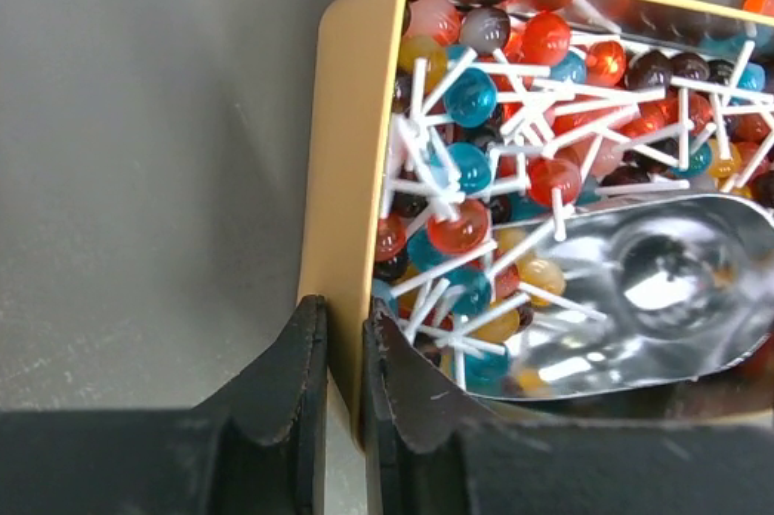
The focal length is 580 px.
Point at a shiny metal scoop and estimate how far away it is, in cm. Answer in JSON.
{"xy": [682, 270], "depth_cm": 17.4}
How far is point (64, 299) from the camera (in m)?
0.151
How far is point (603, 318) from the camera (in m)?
0.177
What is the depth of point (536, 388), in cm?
16.9
